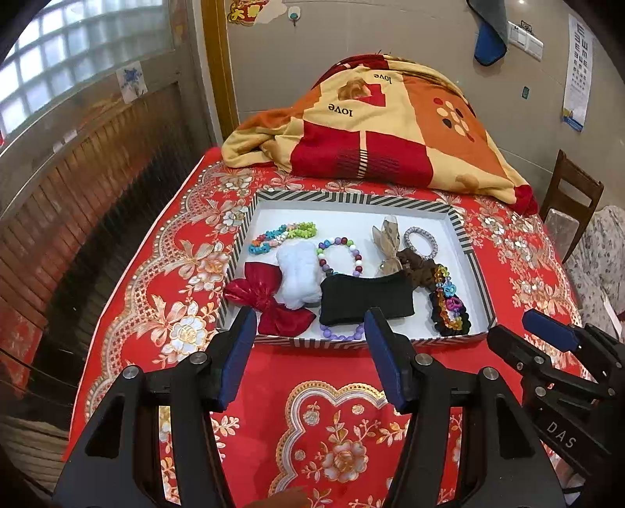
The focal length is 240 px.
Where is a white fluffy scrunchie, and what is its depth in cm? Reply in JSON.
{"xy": [297, 274], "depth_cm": 25.8}
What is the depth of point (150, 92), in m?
0.36
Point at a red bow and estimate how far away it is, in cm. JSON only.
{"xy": [266, 301], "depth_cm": 26.0}
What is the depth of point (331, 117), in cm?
44.8
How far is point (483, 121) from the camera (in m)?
0.58
